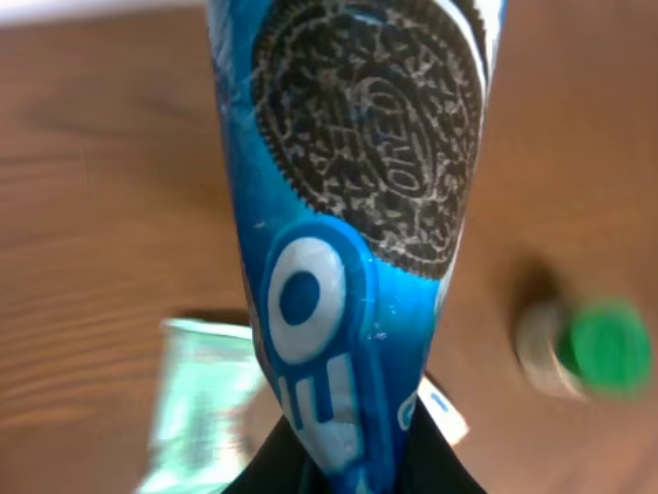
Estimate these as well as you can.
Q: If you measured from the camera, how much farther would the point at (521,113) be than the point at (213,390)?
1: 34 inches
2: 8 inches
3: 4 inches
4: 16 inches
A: 3
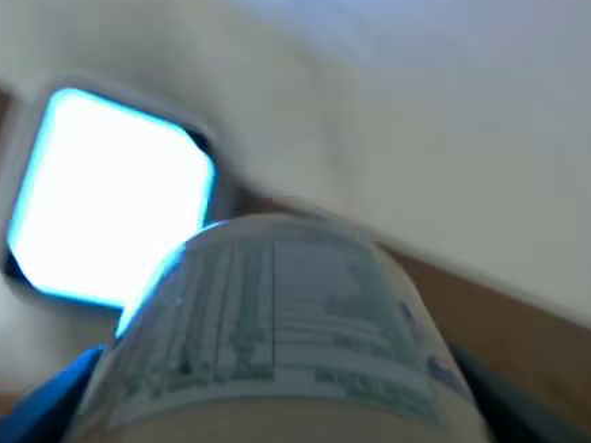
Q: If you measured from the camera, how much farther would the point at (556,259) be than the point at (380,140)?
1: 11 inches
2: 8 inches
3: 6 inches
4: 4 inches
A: 3
